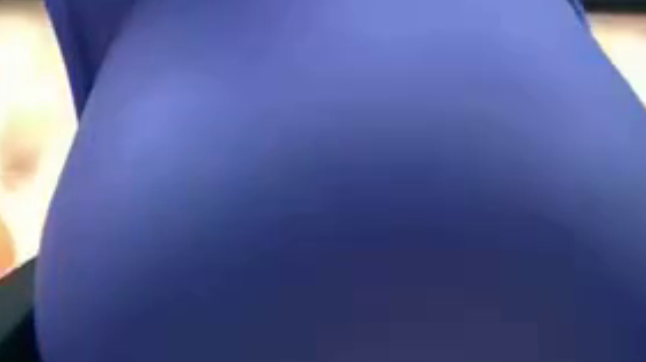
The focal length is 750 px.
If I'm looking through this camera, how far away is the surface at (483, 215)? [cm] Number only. 6.5
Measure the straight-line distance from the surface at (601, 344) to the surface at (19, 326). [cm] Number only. 5.6
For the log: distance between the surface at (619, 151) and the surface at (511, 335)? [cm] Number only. 2.0
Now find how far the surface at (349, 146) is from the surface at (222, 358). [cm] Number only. 2.3
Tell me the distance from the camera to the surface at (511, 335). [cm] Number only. 6.9
